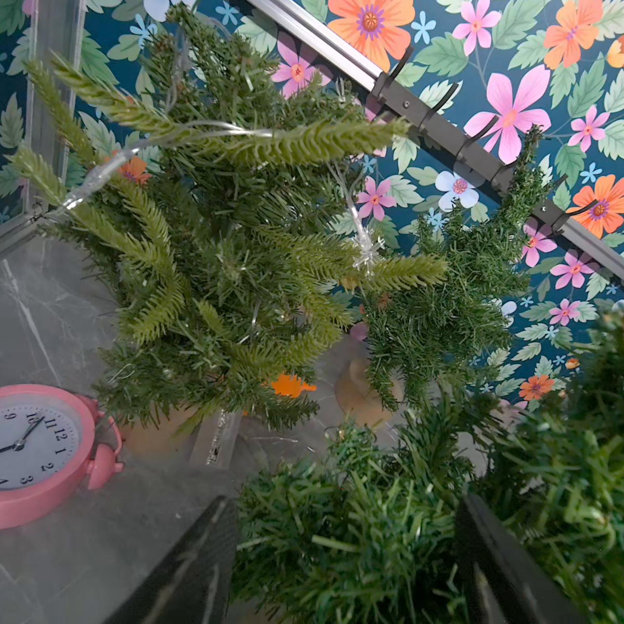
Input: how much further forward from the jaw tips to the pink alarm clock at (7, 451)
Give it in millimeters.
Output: About 149 millimeters
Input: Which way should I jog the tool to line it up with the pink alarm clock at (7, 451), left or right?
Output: Left
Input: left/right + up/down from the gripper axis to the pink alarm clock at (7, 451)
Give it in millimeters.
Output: Left by 288 millimeters / down by 139 millimeters
